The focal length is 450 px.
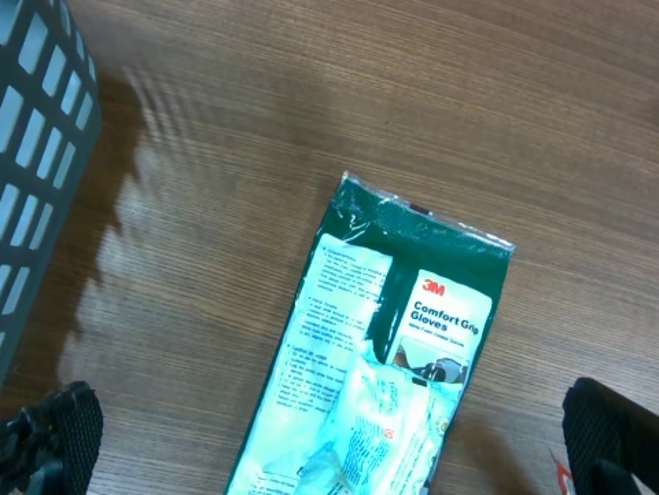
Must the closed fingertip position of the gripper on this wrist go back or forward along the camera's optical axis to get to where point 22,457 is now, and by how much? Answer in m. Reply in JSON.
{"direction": "back", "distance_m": 0.025}

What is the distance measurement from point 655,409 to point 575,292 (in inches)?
4.19

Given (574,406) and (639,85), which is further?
(639,85)

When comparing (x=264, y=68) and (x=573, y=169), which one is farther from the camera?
(x=573, y=169)

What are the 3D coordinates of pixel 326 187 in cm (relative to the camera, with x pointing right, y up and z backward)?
(-0.2, 4.3, -31.9)

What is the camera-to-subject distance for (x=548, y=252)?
334 mm

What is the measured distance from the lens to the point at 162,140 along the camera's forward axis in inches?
12.16

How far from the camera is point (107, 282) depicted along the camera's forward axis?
0.962ft

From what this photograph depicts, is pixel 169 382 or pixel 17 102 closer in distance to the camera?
pixel 17 102

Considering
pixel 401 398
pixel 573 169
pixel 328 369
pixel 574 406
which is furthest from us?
pixel 573 169

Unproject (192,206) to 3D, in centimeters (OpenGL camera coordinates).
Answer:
(-9.4, 2.8, -30.6)

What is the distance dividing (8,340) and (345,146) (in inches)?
9.55

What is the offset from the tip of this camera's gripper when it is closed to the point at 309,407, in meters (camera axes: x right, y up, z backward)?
(-0.013, -0.068, -0.189)

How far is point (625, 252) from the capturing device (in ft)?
1.12

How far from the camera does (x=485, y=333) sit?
0.31 meters

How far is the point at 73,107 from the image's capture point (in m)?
0.24

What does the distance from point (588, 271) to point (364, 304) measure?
180mm

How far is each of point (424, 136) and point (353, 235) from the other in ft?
0.32

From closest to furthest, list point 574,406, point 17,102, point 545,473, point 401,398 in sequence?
point 574,406
point 17,102
point 401,398
point 545,473

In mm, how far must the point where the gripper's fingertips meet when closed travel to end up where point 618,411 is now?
54

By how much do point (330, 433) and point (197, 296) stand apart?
0.407ft

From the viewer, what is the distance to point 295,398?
0.28 meters

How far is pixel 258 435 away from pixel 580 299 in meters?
0.25

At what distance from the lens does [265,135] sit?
12.53 inches

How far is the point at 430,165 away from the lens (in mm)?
331

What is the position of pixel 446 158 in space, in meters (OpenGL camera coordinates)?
(0.088, 0.066, -0.333)

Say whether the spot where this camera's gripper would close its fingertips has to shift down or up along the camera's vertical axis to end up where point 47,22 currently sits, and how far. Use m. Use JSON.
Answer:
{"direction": "up", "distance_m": 0.133}
